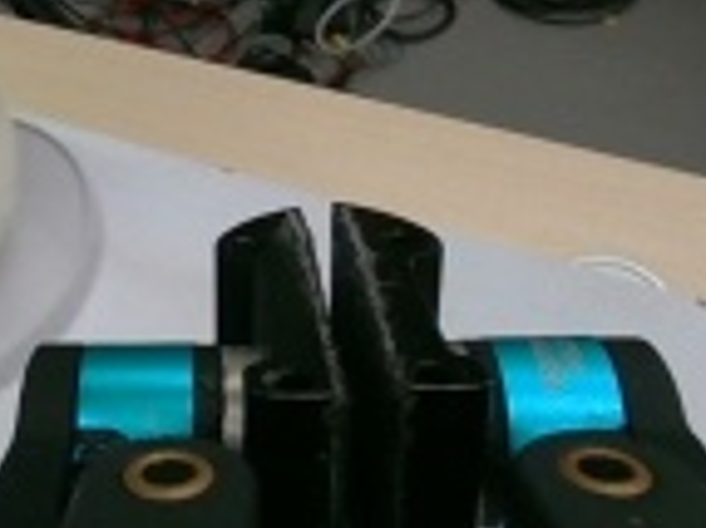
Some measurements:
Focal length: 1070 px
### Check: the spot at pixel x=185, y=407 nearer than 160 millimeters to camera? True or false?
True

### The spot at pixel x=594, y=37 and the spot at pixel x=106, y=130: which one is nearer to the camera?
The spot at pixel x=106, y=130

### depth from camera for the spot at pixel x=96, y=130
About 523 millimeters

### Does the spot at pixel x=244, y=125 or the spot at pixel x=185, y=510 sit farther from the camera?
The spot at pixel x=244, y=125

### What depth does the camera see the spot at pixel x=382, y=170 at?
About 487 millimeters

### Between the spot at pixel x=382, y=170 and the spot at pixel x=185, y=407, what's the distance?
About 404 millimeters

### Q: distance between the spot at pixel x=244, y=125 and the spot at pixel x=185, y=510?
About 457 millimeters

